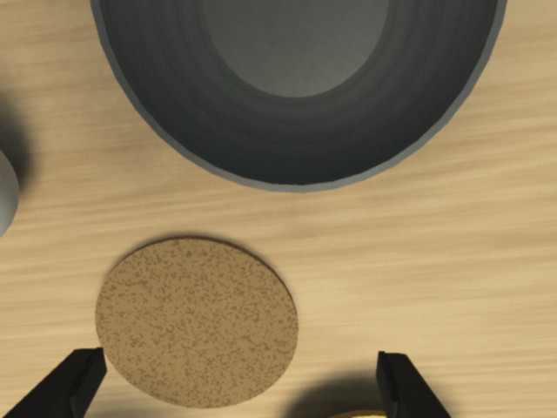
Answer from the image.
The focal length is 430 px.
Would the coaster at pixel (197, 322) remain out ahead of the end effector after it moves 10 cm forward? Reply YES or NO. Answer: NO.
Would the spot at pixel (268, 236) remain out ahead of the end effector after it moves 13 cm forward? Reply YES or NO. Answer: NO.
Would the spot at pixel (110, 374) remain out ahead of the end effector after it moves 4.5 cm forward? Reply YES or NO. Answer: YES.
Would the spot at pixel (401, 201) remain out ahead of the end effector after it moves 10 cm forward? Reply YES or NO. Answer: NO.
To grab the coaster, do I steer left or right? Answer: Left.
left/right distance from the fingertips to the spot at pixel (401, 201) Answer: Right 6.7 cm.
